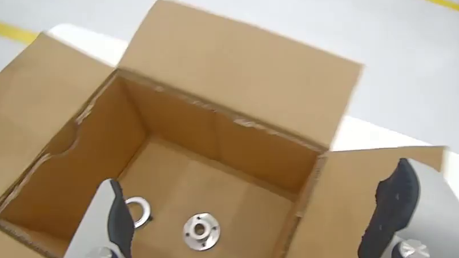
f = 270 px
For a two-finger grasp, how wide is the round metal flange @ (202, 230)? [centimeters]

5.6 centimeters or so.

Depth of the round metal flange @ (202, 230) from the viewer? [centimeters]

Estimated at 42.9 centimeters.

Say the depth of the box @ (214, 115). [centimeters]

Somewhere near 36.0 centimeters.

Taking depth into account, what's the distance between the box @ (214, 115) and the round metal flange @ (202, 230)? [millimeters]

Straight line: 184 millimeters.

